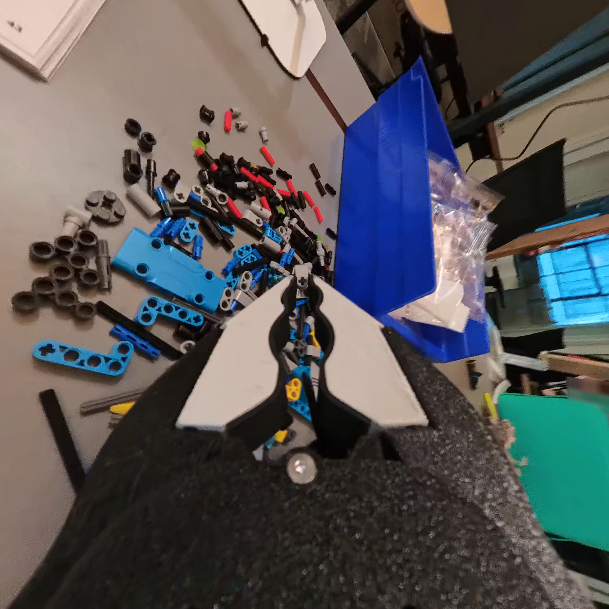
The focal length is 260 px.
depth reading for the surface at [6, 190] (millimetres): 103
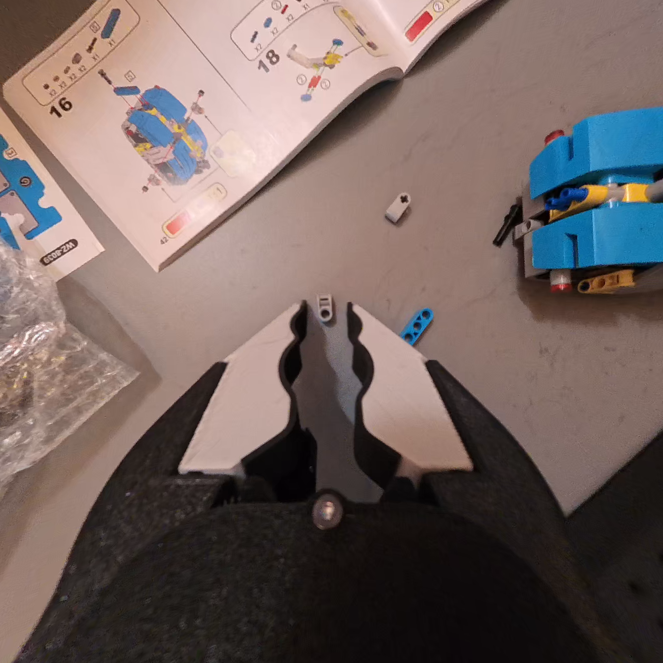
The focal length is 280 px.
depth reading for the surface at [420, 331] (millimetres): 152
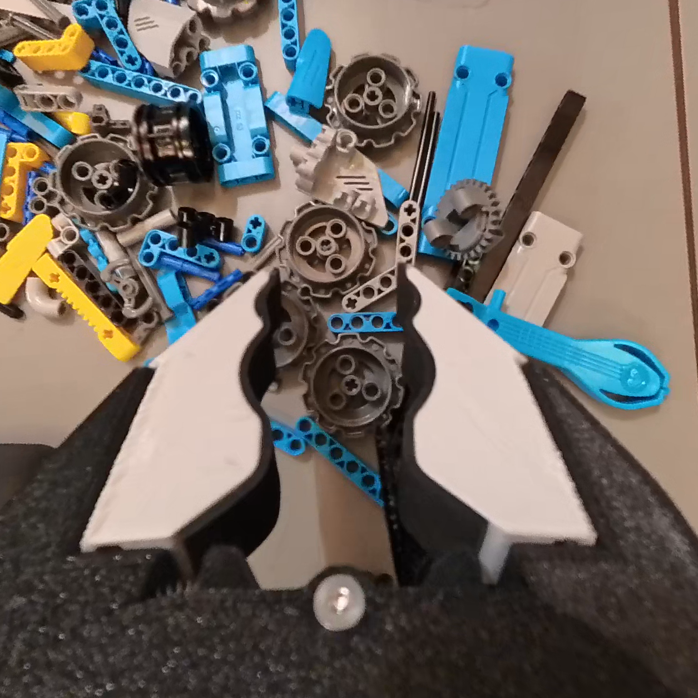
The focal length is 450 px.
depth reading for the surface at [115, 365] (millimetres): 186
